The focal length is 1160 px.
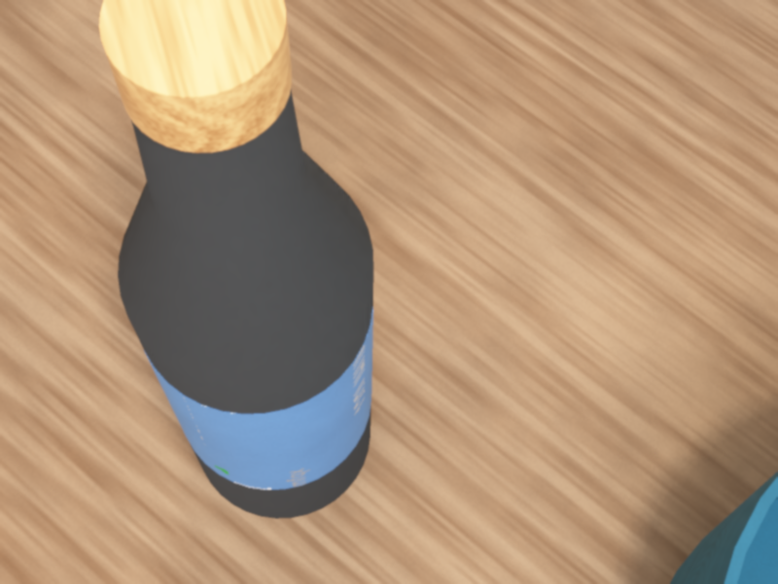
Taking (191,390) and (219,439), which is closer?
(191,390)

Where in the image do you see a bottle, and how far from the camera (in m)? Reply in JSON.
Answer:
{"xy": [242, 255], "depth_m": 0.231}

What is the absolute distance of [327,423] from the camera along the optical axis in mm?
309

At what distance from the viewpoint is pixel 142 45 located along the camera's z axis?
0.606ft

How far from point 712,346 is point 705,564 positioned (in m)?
0.109

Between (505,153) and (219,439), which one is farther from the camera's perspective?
(505,153)

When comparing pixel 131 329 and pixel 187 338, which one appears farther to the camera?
pixel 131 329

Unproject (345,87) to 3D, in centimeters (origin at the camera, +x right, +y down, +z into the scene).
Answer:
(-1.7, -8.0, 45.5)

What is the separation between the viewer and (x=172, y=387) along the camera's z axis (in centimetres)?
28.4

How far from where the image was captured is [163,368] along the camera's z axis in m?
0.272

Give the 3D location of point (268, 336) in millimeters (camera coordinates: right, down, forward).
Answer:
(-26, 10, 250)

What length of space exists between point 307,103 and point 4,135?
0.382 feet

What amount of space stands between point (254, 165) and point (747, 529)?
0.165 metres

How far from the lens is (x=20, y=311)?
16.32 inches

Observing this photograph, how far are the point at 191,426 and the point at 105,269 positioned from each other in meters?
0.127

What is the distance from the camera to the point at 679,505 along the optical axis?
391 millimetres

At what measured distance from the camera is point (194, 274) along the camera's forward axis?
0.775ft

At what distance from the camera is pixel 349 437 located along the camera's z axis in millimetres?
340
